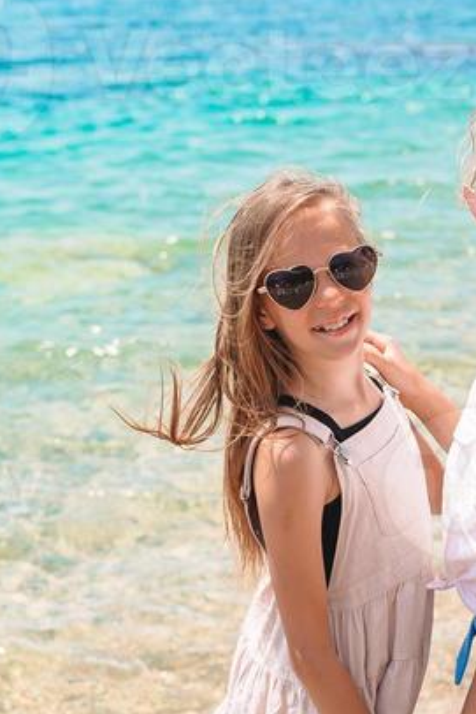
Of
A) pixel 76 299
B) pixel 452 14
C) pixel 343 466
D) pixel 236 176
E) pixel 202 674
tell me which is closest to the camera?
pixel 343 466

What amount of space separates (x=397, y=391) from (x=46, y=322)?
19.7ft

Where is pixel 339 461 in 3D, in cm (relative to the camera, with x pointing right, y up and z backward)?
(17, -18, -255)

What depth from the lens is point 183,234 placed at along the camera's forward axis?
11.4 meters

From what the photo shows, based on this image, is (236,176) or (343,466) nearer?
(343,466)

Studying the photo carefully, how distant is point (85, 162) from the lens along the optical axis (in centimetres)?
1485

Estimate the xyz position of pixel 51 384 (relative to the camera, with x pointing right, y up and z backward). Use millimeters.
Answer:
(-917, -138, -7561)

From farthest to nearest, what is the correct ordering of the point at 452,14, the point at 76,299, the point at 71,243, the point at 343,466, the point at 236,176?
1. the point at 452,14
2. the point at 236,176
3. the point at 71,243
4. the point at 76,299
5. the point at 343,466

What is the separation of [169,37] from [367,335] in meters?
26.6

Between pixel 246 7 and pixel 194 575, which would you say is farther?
pixel 246 7

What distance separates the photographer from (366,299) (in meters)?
2.62

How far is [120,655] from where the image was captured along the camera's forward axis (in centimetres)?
477

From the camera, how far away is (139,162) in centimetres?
1476

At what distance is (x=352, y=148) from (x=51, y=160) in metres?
2.93

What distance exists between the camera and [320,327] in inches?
102

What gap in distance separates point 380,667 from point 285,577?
0.30 m

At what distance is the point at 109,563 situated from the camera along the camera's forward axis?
17.8ft

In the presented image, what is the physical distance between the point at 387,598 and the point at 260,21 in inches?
1172

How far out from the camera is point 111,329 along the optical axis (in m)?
8.65

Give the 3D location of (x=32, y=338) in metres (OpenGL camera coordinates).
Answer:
(-1.12, 0.10, -8.42)

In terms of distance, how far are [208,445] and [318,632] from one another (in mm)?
4291

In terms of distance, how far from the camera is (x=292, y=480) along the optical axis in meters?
2.49

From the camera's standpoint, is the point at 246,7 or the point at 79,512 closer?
the point at 79,512
